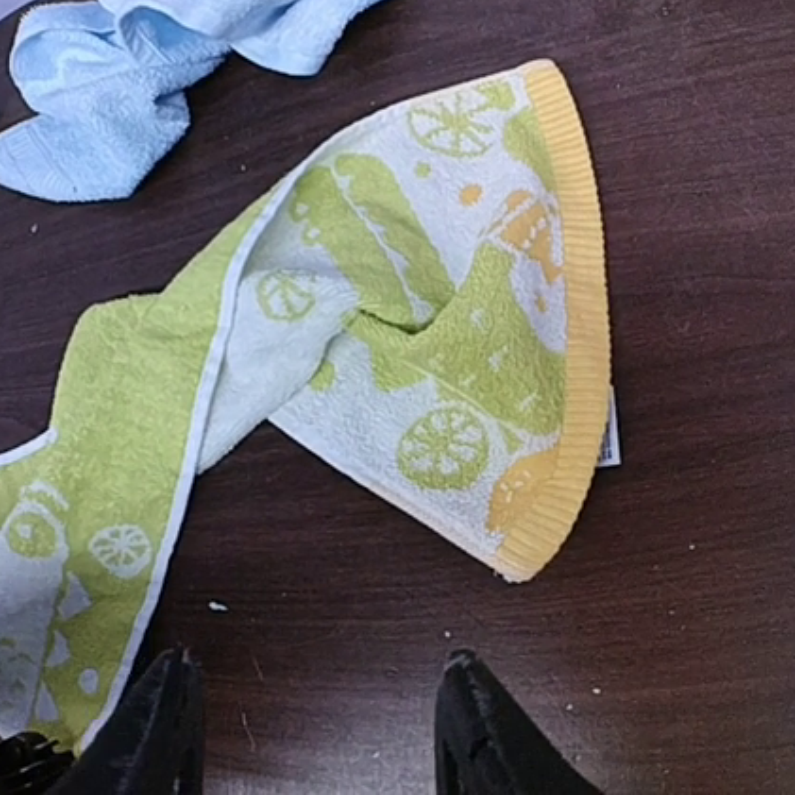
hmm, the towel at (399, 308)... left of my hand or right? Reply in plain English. My answer: right.
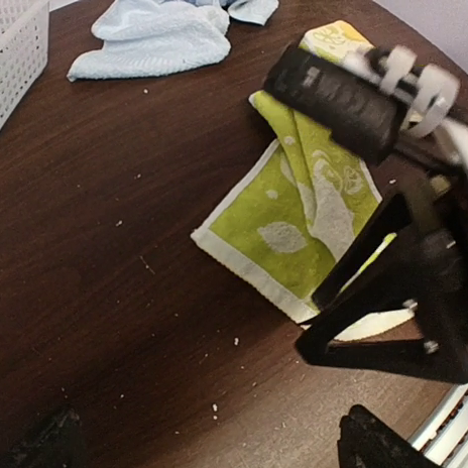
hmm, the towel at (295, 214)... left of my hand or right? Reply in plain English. My answer: right.
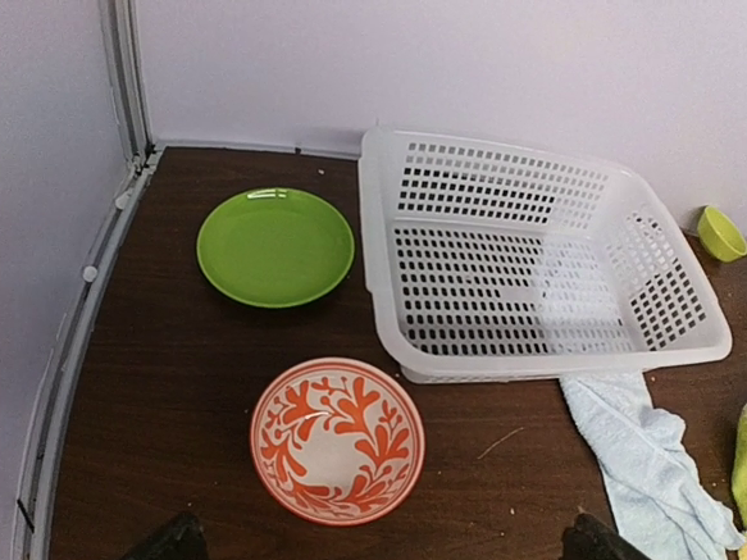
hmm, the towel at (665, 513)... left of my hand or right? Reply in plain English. My answer: right.
